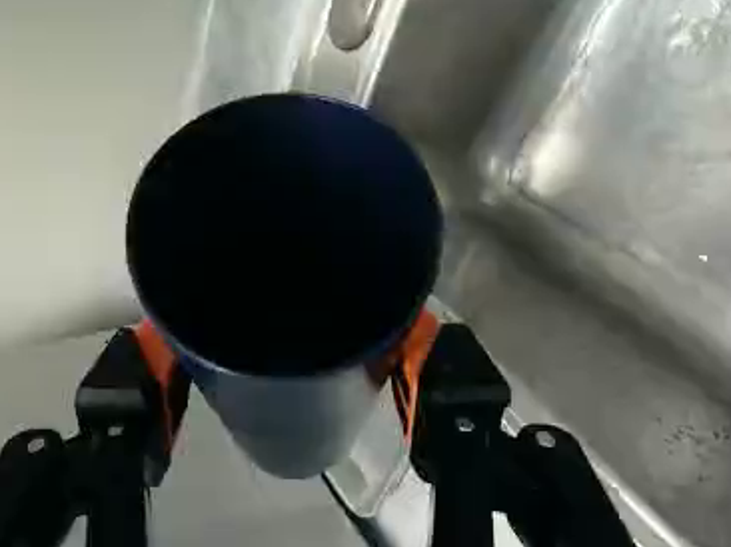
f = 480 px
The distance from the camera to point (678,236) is 458 mm.
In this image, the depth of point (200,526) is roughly 400 mm.
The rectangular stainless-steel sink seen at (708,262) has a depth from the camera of 448 mm.
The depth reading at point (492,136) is 515 mm.
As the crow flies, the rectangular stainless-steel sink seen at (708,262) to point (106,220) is 568 mm.
